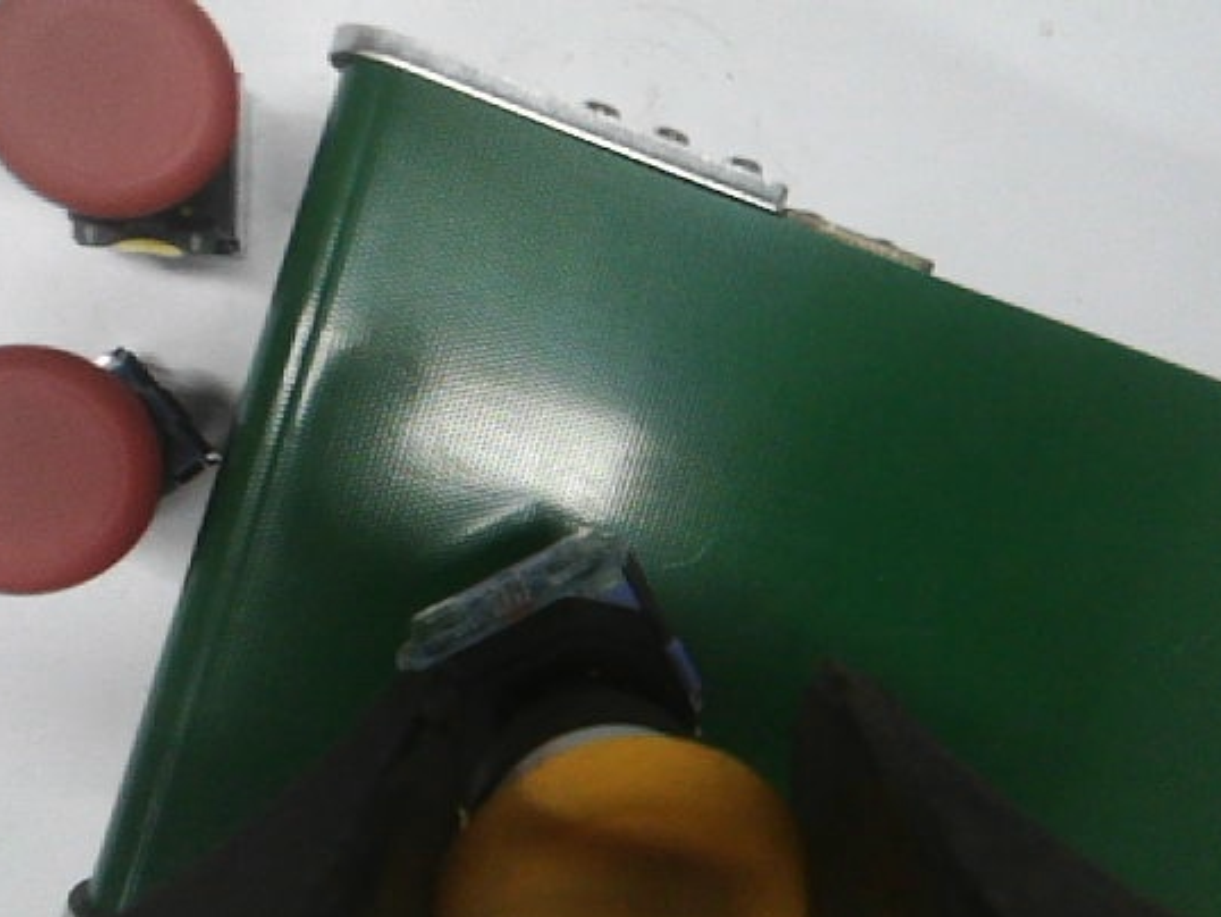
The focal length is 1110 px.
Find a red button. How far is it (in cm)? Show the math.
Pixel: (30, 452)
Opposite edges: (31, 346), (31, 591)
Span in the image = 591 - 346 = 245 px
True span: about 3.7 cm
Depth = focal length * true span / span in the image = 1110 * 3.7 / 245 = 16.8 cm
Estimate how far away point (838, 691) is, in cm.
11.9
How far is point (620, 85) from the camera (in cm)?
26.1
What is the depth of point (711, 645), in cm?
20.3
